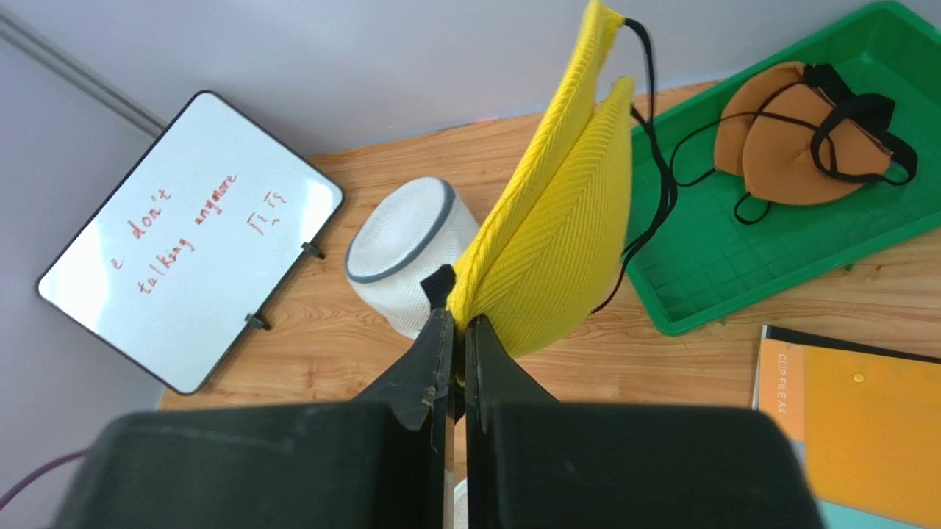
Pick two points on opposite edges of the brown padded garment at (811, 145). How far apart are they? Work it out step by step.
Actual size ≈ 15.7 cm
Edges: (791, 62), (826, 202)
Apparent size = √((826 - 791)² + (202 - 62)²) = 144 px
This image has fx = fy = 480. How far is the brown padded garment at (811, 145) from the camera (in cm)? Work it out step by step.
Depth = focal length × actual size / apparent size = 480 × 15.7 / 144 = 52.3 cm
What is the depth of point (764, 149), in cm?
49.9
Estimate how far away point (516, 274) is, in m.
0.136
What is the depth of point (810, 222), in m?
0.493
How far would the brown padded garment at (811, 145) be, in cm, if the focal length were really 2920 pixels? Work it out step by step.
Depth = focal length × actual size / apparent size = 2920 × 15.7 / 144 = 318.4 cm
